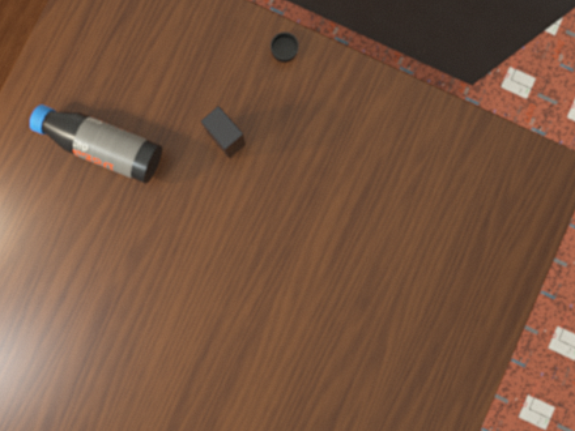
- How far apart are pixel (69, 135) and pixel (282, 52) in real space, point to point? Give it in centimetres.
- 25.2 centimeters
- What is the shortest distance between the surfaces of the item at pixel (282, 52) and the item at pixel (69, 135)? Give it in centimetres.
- 16.2 centimeters
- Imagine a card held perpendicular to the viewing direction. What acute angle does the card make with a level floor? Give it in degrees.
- 3 degrees
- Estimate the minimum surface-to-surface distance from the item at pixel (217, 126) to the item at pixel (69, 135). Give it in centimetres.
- 5.1 centimeters
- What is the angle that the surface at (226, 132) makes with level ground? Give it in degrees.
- 0 degrees
